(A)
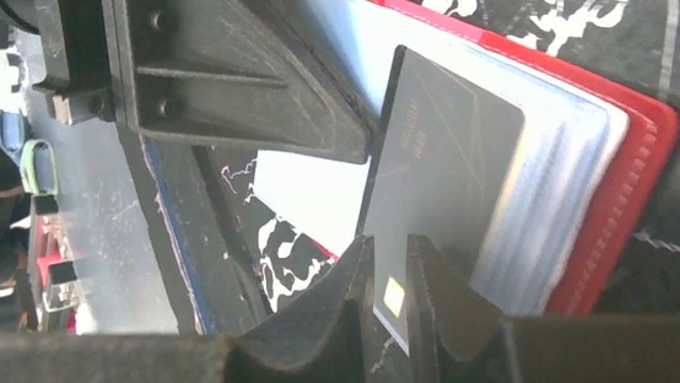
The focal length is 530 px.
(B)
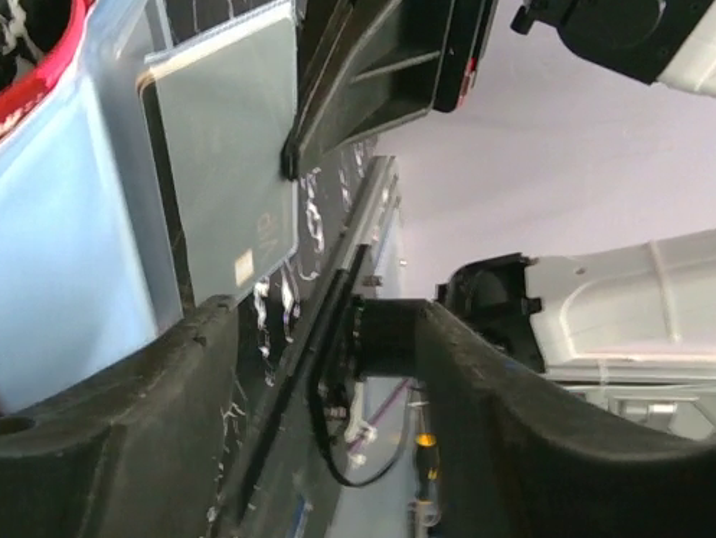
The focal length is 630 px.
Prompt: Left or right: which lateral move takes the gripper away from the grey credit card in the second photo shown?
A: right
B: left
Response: A

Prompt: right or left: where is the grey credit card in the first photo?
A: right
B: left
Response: A

